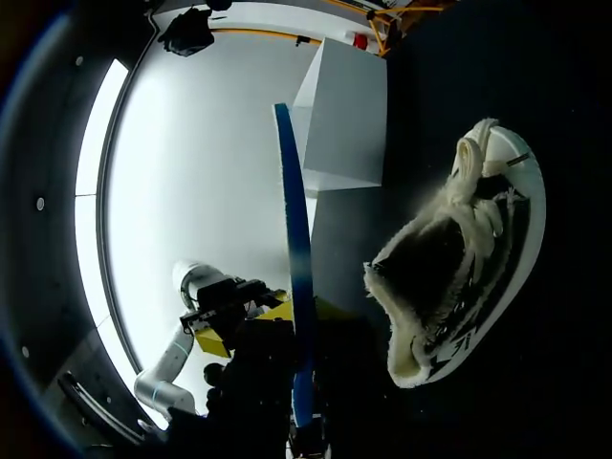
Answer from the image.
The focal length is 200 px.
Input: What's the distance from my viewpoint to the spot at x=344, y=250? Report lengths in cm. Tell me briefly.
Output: Close to 44.7 centimeters.
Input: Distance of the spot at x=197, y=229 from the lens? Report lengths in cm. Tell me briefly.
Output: Approximately 144.2 centimeters.
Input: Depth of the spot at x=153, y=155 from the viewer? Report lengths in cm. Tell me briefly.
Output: I'd say 123.3 centimeters.
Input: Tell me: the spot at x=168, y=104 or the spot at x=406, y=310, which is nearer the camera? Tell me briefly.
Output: The spot at x=406, y=310 is the nearer one.
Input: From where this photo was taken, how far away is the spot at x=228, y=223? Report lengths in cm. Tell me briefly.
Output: Looks like 150.5 centimeters.
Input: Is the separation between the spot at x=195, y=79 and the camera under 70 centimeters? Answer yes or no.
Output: No.
